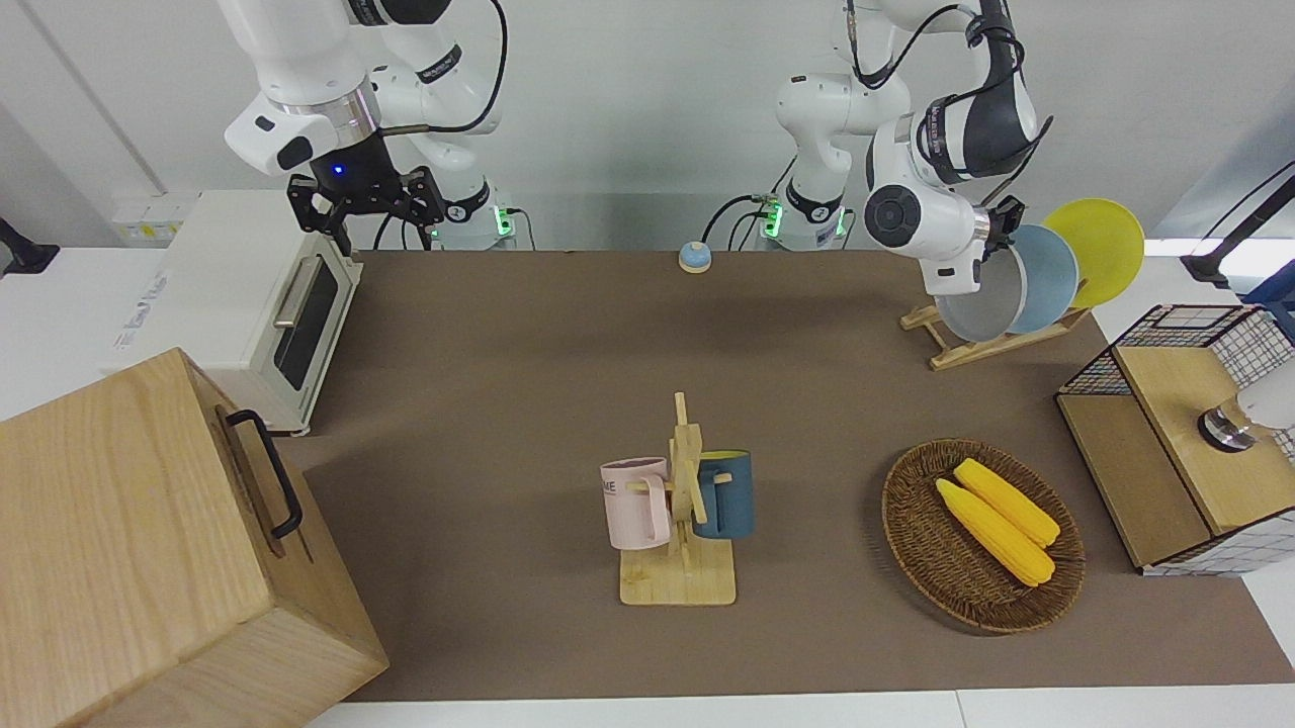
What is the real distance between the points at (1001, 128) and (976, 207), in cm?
14.0
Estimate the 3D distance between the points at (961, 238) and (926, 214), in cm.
10.0
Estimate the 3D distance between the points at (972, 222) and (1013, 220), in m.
0.166
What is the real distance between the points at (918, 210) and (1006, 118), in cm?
12.3
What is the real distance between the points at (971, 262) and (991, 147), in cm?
17.1
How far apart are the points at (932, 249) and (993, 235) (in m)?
0.151
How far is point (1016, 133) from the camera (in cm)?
66.2
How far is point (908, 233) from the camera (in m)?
0.714
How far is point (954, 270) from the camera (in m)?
0.812
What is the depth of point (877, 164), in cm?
76.0
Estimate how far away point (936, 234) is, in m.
0.723
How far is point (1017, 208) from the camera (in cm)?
86.2
